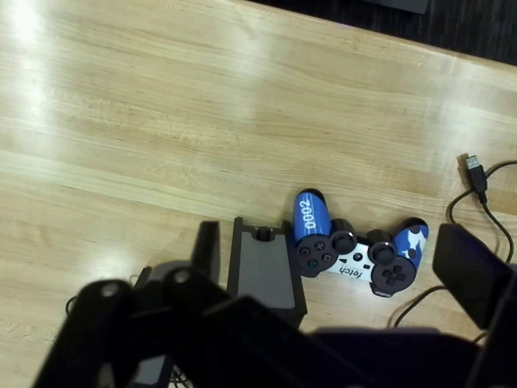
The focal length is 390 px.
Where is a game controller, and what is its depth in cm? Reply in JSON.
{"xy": [376, 257], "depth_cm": 41.6}
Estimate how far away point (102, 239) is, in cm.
47.3
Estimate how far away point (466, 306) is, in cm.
13.7
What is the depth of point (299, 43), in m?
0.415
